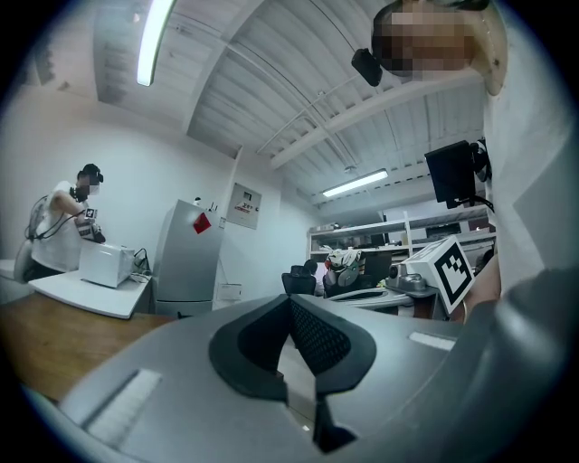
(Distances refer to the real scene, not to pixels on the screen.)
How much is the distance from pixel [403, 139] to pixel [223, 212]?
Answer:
Straight-line distance, pixel [403, 139] to pixel [223, 212]: 282cm.
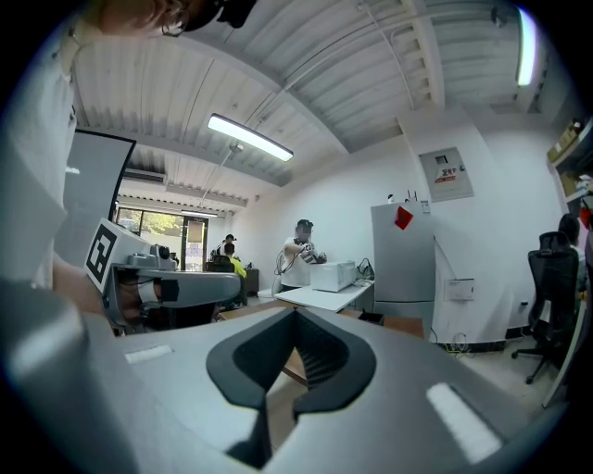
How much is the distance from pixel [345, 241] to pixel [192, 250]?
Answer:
Straight-line distance, pixel [345, 241] to pixel [192, 250]: 546cm.
